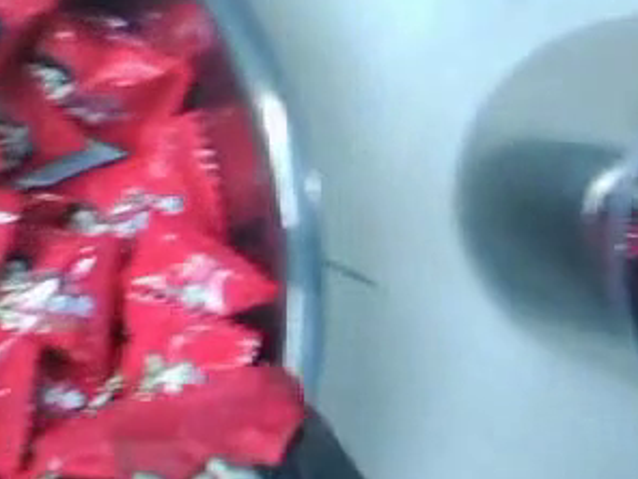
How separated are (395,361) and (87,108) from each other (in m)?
0.097

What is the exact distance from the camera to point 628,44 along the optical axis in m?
0.206

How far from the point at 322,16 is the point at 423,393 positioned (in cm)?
9.3

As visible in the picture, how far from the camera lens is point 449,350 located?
0.260 m

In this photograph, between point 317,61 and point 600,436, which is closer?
point 317,61

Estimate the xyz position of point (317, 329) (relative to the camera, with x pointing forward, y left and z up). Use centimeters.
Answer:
(20.9, 0.0, -1.7)

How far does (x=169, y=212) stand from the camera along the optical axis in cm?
21.8

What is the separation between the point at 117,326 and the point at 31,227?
2.8cm

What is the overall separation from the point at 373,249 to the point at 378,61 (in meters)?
0.043

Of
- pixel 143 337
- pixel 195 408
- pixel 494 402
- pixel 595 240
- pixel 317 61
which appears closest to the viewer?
pixel 195 408

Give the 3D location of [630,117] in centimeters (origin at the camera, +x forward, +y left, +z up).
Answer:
(18.3, -5.1, 2.0)

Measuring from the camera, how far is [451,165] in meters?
0.251

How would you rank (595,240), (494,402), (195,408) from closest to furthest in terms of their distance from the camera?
(195,408) → (595,240) → (494,402)

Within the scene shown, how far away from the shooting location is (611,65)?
0.657 ft

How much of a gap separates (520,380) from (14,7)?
0.150m

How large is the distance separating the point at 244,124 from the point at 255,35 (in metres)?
0.017

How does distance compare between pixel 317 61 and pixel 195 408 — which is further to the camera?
pixel 317 61

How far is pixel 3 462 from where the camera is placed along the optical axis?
0.213 meters

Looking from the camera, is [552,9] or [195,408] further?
[552,9]

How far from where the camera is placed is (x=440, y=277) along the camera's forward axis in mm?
256

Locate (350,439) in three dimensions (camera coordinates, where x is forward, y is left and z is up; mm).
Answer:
(257, -7, -47)

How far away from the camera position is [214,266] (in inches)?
8.30

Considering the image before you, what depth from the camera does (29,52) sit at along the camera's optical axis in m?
0.202
